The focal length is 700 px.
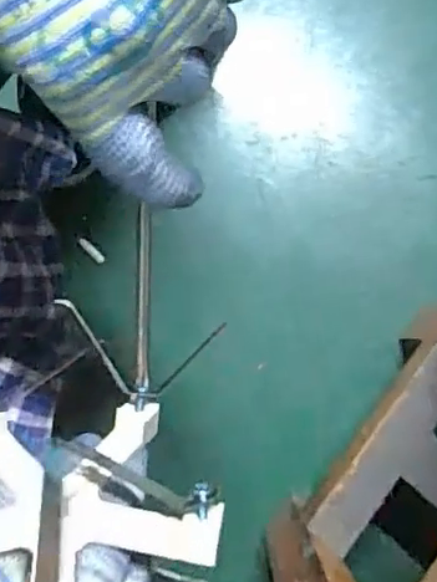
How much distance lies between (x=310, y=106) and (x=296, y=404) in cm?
29.4

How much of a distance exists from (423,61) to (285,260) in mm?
266

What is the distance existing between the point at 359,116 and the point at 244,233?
175mm

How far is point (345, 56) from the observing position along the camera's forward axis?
71.3 cm

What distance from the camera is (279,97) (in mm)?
705

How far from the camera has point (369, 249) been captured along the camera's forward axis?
699mm

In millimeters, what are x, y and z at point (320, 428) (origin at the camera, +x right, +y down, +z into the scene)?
(94, 117, 678)

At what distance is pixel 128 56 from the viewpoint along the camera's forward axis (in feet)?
0.67

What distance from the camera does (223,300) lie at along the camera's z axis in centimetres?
70.3

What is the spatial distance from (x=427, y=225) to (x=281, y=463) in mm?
266

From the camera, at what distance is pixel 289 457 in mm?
675

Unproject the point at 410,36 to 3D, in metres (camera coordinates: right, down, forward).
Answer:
(0.209, -0.276, 0.712)

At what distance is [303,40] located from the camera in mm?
708

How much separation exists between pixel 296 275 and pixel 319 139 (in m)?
0.14

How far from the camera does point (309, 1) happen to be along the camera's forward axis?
706mm

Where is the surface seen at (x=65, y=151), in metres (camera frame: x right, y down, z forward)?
(-0.111, -0.103, 0.499)

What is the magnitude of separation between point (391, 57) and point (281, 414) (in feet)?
1.25

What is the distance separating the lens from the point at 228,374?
0.70 metres
